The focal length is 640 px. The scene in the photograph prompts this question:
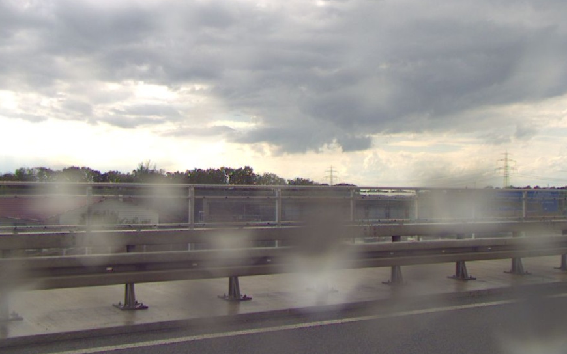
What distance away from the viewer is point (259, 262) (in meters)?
7.54

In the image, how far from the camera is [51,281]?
241 inches

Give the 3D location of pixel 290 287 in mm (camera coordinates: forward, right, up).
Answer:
(8031, 66, -1326)

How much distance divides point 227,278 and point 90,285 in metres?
1.71

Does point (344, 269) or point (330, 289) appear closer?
point (330, 289)

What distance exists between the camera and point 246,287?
26.3 feet

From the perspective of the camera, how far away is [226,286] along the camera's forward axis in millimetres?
7742

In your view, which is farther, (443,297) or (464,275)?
(464,275)

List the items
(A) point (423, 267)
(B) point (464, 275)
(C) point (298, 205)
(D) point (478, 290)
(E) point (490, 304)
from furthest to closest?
(C) point (298, 205)
(A) point (423, 267)
(B) point (464, 275)
(D) point (478, 290)
(E) point (490, 304)

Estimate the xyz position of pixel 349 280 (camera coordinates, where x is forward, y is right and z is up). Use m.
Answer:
(8.80, 0.87, -1.34)

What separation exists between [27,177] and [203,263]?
3.75 meters

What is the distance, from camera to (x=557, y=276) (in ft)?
33.1

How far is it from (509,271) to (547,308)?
239cm

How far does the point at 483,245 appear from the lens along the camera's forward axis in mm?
9805

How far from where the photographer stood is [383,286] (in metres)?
8.62

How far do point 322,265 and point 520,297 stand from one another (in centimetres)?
268

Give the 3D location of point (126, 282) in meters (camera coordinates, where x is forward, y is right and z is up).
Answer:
(6.92, -1.73, -1.12)

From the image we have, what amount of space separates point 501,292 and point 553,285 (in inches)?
47.2

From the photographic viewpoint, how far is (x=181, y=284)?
7.96m

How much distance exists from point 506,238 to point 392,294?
3.00 meters

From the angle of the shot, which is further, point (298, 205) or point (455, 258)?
point (298, 205)

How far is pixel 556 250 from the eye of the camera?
456 inches

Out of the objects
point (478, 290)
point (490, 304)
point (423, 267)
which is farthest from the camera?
point (423, 267)
